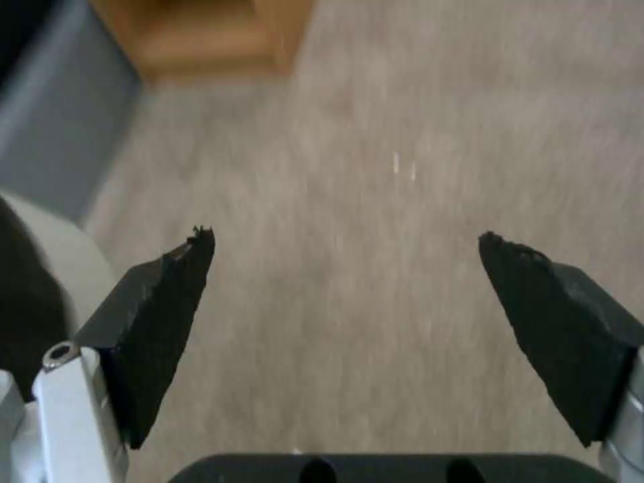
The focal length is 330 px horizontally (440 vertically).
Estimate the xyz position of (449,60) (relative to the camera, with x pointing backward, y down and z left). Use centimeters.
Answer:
(-55.0, -23.2, -21.6)

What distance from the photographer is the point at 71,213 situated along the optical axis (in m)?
0.67

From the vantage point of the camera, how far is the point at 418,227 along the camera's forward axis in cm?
45.7

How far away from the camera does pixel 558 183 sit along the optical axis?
0.43 metres

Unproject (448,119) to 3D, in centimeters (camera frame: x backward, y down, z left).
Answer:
(-50.7, -14.5, -19.7)

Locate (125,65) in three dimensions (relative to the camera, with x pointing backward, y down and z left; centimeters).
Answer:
(-77.8, -32.1, 47.2)

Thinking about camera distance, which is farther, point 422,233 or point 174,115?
point 174,115

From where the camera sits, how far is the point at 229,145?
61.7cm

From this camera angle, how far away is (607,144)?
428 mm

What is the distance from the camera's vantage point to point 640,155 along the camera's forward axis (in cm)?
41.1

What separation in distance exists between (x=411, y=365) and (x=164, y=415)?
13.46 inches

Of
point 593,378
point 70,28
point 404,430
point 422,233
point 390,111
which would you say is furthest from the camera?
point 70,28

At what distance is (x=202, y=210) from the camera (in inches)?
22.66

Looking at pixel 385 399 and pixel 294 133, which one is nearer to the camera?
pixel 385 399

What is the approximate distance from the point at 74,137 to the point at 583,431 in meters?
0.85

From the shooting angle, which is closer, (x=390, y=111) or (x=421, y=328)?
(x=421, y=328)

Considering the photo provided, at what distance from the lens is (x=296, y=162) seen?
0.56 meters

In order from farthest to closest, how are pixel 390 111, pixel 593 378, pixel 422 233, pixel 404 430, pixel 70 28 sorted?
pixel 70 28
pixel 390 111
pixel 422 233
pixel 404 430
pixel 593 378

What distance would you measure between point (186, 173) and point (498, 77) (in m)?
0.55

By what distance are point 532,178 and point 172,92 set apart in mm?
708

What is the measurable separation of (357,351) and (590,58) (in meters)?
0.47

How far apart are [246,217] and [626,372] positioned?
513 millimetres

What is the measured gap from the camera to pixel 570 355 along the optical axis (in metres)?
0.08
